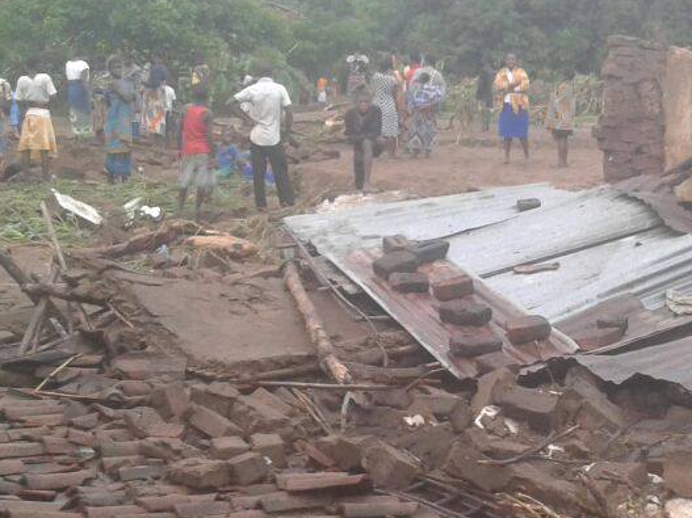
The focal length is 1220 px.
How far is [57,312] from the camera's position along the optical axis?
29.3 feet

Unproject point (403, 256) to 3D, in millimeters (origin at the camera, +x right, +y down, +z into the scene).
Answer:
(428, -20, 8998)

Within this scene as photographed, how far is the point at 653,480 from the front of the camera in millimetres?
5971

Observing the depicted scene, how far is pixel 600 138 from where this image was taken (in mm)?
13534

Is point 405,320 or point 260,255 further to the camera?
point 260,255

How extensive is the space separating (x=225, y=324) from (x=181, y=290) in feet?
1.93

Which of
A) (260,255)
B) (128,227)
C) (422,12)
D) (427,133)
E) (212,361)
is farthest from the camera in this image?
(422,12)

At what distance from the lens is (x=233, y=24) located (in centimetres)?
2305

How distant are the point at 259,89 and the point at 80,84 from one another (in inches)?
397

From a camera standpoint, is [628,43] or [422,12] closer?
[628,43]

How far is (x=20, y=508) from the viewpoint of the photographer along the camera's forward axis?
228 inches

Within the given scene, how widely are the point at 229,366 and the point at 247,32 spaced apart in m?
16.3

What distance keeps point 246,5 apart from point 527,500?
1846cm

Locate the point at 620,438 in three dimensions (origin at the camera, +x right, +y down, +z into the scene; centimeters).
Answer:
(147, 97, 649)

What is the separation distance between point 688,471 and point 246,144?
15.6 meters

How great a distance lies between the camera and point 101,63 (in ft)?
91.7

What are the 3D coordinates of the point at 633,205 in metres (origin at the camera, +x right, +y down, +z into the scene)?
(2.42, -0.45, 10.12)

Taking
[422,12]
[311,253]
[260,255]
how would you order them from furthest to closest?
[422,12] → [260,255] → [311,253]

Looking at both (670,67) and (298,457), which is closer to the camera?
(298,457)

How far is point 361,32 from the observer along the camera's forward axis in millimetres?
31266

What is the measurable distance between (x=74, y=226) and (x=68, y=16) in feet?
28.0

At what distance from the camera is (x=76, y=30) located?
22.2 metres

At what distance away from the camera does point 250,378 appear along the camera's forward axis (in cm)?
769
